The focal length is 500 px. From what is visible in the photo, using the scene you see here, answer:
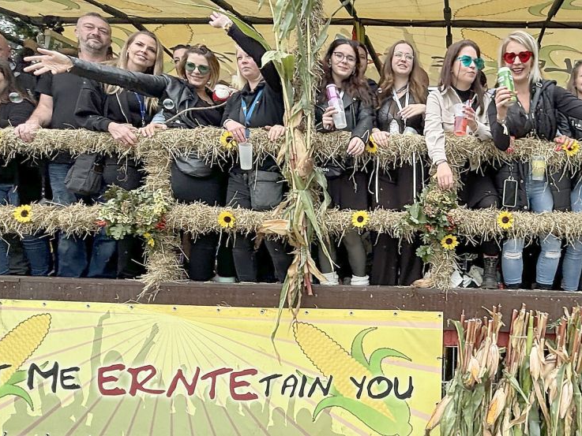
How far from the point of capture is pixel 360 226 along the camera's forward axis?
2852 mm

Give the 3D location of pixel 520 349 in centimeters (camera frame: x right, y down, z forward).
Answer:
(124, 71, 270)

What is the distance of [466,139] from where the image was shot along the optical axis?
287 centimetres

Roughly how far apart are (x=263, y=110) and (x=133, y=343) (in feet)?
5.22

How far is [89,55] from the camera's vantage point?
361cm

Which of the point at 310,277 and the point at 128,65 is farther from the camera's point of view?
the point at 128,65

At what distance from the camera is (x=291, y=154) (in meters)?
2.74

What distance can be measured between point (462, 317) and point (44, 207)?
2.50 m

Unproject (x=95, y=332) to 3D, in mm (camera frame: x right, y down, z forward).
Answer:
(-1123, 657, 2911)

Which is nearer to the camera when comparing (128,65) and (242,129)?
(242,129)

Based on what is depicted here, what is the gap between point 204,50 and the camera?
3.52 meters

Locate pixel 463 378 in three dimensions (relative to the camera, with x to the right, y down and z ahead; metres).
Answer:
(0.94, 0.87, 2.71)

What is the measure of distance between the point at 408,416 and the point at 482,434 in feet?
1.30

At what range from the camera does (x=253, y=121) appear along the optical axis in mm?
3148

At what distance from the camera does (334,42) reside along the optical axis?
334 cm

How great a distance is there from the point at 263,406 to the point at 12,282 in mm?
1641

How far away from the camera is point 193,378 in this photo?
9.39ft

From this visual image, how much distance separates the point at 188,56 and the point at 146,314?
176 centimetres

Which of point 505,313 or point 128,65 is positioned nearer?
point 505,313

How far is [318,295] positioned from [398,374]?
62 centimetres

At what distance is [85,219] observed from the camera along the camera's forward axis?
116 inches
